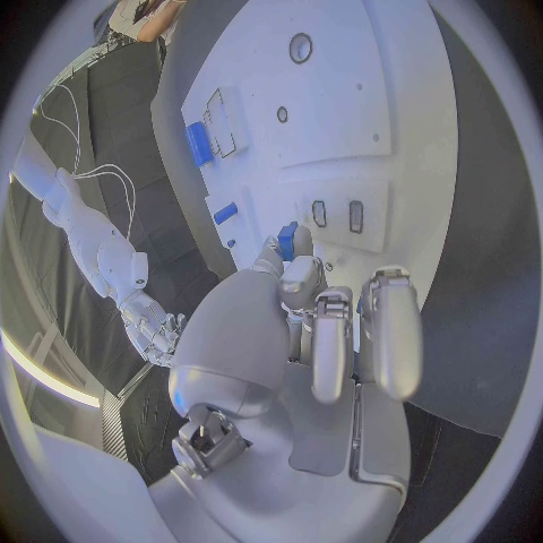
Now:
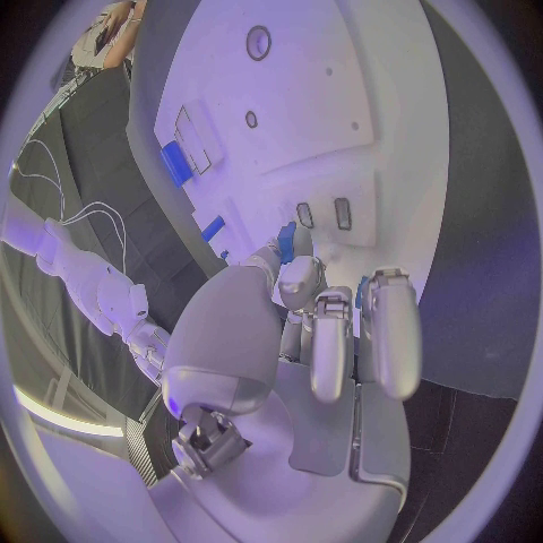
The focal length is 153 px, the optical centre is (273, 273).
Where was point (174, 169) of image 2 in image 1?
[197, 148]
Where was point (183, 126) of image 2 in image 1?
[214, 108]
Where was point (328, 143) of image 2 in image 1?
[350, 148]
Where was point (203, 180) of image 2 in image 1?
[222, 165]
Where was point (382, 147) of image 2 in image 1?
[398, 161]
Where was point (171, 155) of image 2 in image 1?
[196, 134]
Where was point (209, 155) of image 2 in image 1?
[236, 140]
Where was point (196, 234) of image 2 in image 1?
[205, 220]
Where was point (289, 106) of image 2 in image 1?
[319, 109]
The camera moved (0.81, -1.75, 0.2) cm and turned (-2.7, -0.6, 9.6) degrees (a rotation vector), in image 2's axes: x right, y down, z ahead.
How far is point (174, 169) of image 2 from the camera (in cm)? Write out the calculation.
Match in image 1: (197, 148)
Lens distortion: too large to triangulate
Depth ≈ 19.4 cm
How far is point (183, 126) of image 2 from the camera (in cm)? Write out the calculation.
Match in image 1: (214, 108)
Lens distortion: too large to triangulate
Depth ≈ 13.4 cm
